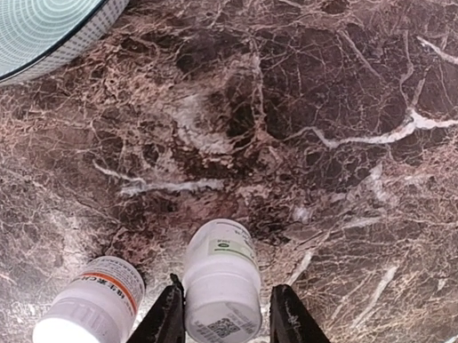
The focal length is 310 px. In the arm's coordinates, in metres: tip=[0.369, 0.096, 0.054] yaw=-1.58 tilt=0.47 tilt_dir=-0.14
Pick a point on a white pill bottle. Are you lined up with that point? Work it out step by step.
White pill bottle: pixel (221, 277)
Going straight down, the gripper lands at: (227, 299)
Offset right in the image ≈ -0.001 m
Offset up in the image ≈ 0.009 m
Image right, in the arm's axes = (cos(yaw), sin(yaw)) = (cos(-1.58), sin(-1.58)) = (-0.009, -1.000)
Image up, in the arm's axes = (-sin(yaw), cos(yaw)) = (1.000, -0.009)
Move = offset right * image right + offset up * image up = -0.001 * (-0.009, -1.000) + 0.009 * (1.000, -0.009) = (0.009, 0.001) m
Target = tip + move = (0.369, 0.096) + (0.009, 0.001) = (0.378, 0.097) m
Length of the move = sqrt(0.009^2 + 0.001^2) = 0.009 m
Lined up (within 0.02 m)? 0.009 < 0.02, so yes
